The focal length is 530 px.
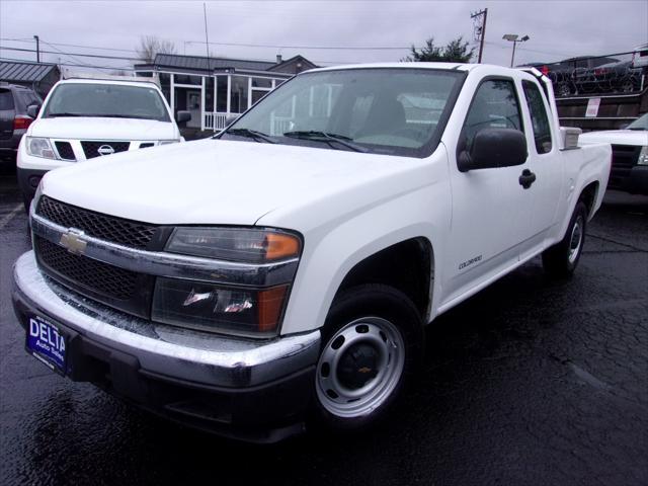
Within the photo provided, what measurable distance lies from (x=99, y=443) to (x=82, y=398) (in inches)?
18.2

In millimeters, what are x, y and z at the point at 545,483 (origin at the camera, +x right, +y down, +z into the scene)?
(965, 1049, 2307)

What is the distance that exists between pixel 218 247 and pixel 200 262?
0.27 ft

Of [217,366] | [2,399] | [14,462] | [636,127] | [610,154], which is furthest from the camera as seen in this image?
[636,127]

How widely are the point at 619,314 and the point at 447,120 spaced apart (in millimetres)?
2620

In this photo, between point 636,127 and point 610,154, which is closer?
point 610,154

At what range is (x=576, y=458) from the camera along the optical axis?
8.15 ft

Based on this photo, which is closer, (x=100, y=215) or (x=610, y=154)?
(x=100, y=215)

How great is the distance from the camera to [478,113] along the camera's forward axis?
3.22m

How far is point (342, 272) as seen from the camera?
2.10 meters

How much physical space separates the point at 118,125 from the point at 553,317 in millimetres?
5395

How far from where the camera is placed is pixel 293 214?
197 centimetres

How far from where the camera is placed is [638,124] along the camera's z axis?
32.6ft

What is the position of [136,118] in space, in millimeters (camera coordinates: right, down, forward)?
(-2580, -1704, 7262)

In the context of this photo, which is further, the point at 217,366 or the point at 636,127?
the point at 636,127

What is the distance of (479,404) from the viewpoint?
2918mm

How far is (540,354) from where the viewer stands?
356 cm

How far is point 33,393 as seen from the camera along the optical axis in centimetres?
286

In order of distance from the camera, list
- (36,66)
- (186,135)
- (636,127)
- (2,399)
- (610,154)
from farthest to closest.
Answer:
(36,66) → (186,135) → (636,127) → (610,154) → (2,399)

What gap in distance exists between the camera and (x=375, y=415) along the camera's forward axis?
2521 millimetres

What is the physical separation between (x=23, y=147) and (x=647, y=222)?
9.01 meters

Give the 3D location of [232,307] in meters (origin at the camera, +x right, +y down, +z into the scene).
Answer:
(-0.34, 0.24, 1.94)

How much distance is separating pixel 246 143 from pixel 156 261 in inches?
58.6
